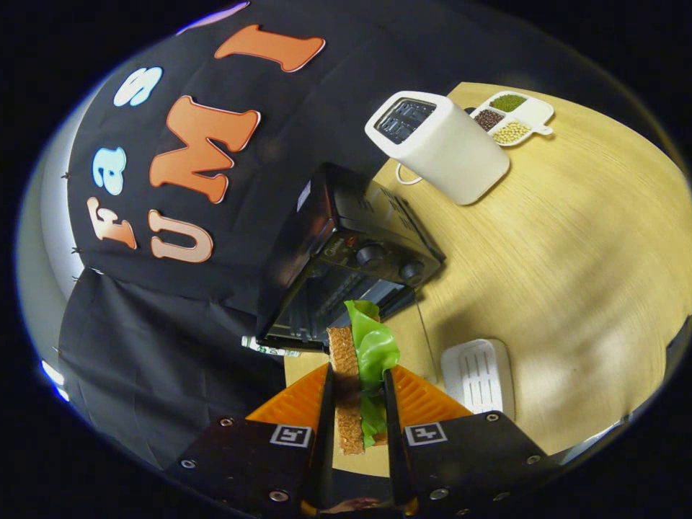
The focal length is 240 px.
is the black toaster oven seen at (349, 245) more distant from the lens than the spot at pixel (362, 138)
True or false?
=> false
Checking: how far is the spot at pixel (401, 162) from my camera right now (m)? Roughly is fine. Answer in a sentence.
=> The spot at pixel (401, 162) has a depth from the camera of 0.25 m.
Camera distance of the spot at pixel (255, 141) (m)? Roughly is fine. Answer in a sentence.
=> From the lens, the spot at pixel (255, 141) is about 0.52 m away.
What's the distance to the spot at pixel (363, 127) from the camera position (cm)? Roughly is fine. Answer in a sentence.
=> Seen from the camera, the spot at pixel (363, 127) lies at a depth of 53 cm.
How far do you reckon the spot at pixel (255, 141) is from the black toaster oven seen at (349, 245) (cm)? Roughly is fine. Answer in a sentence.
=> A straight line from the spot at pixel (255, 141) to the black toaster oven seen at (349, 245) would be 51 cm long.
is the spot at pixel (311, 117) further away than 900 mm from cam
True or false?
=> false
